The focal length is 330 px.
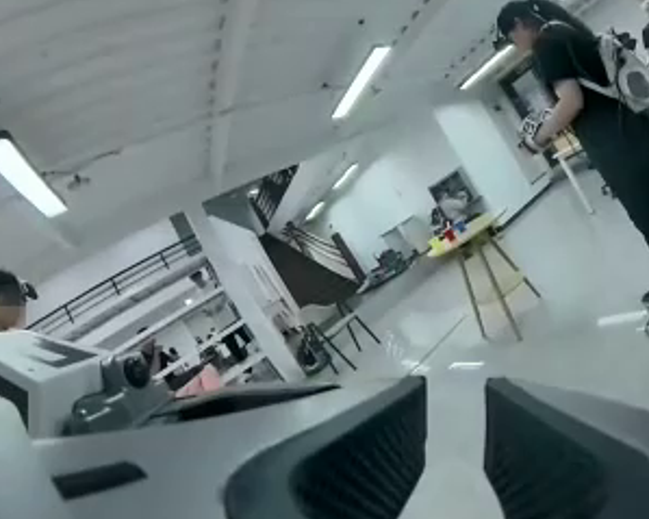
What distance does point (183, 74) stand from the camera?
2.505m

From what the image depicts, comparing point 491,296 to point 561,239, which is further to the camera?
point 561,239

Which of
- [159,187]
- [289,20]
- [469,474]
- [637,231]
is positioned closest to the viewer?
[469,474]

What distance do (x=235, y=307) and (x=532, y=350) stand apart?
3.199 m

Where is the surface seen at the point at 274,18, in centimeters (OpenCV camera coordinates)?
(-53.1, -185.0, 231.4)

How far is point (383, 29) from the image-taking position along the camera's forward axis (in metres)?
2.945

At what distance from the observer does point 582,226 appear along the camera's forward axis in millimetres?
2470

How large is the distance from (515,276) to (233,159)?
12.251 ft

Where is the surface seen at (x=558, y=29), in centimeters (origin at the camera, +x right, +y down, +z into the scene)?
(80.9, -88.3, 82.2)

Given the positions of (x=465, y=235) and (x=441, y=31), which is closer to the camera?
(x=465, y=235)

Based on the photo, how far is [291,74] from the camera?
3.170 meters

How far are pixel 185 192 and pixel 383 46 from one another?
3028 mm

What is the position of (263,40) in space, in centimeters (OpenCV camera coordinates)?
(-62.8, -177.6, 251.9)

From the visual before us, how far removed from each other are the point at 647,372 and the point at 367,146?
4.873 metres

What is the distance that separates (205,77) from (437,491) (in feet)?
10.528

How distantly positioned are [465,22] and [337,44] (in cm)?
187.4

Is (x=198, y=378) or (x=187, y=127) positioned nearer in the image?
(x=198, y=378)

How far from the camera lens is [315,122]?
4434 mm

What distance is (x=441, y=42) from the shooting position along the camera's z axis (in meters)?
3.585

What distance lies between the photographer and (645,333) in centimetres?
92.8

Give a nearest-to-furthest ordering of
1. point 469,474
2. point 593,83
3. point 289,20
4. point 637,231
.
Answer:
1. point 593,83
2. point 469,474
3. point 637,231
4. point 289,20

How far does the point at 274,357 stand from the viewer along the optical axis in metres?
3.772

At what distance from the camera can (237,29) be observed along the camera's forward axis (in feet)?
6.780
